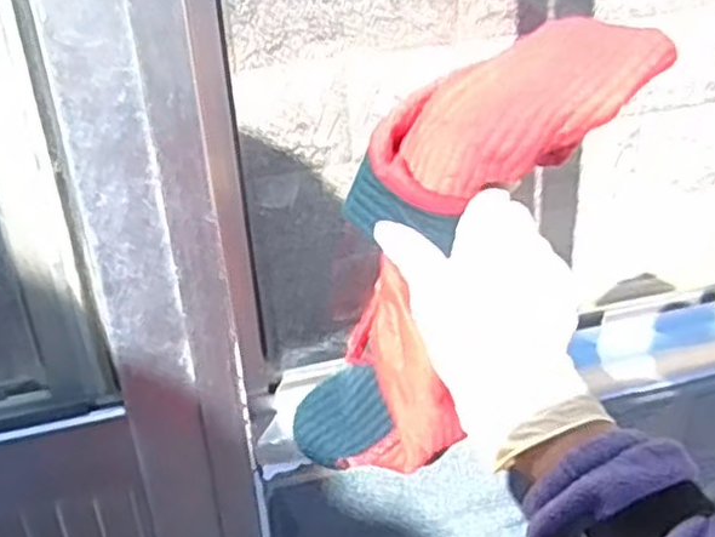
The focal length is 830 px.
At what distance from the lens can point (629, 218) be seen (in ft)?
5.611

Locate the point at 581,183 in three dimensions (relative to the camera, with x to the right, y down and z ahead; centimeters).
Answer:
(44.3, -16.8, 166.1)

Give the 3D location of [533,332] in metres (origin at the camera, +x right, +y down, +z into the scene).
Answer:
(0.090, 0.033, 0.427)

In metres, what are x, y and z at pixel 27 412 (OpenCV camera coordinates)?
(-0.196, 0.085, 0.491)

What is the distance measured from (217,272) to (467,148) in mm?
147

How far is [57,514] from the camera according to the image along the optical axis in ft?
1.670

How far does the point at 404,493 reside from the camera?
551mm

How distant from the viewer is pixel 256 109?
1.380m

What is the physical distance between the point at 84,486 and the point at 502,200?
0.301 meters

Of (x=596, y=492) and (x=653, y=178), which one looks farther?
(x=653, y=178)

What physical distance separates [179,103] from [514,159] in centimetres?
16.7

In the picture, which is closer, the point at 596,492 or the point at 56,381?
the point at 596,492

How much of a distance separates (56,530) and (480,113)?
1.178ft

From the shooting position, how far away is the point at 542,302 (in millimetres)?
431

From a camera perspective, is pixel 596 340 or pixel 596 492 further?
pixel 596 340

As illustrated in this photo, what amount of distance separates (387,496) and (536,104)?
27.9cm

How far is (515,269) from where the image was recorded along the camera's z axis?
435 millimetres

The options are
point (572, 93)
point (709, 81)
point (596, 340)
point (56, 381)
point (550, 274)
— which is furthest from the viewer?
point (709, 81)

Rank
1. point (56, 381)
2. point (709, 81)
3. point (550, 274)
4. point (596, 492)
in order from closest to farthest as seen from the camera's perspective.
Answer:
point (596, 492), point (550, 274), point (56, 381), point (709, 81)

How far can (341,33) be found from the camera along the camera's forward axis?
4.501 ft

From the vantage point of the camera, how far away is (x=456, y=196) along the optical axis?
43.5cm

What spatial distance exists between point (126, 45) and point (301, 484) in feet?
0.950

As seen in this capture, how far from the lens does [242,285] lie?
484mm
